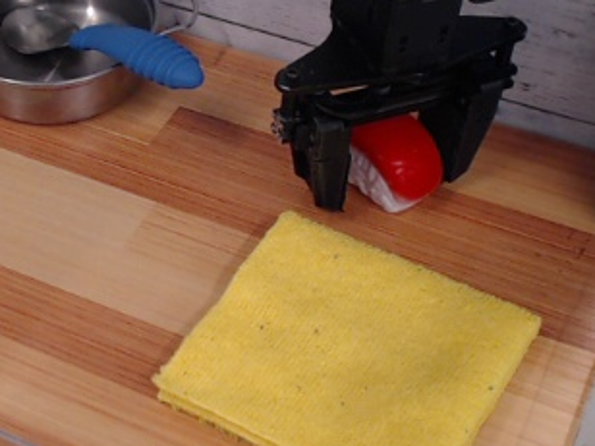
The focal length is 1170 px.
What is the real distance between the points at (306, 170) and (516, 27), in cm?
9.9
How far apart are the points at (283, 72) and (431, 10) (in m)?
0.06
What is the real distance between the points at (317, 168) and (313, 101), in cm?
2.8
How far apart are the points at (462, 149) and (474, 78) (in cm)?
3.1
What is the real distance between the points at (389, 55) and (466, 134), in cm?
6.2
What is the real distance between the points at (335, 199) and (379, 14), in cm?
8.1
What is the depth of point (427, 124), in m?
0.50
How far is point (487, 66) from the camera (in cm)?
45.8
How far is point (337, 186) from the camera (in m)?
0.46
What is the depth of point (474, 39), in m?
0.45
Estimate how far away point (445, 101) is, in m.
0.47
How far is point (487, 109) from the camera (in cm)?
46.2
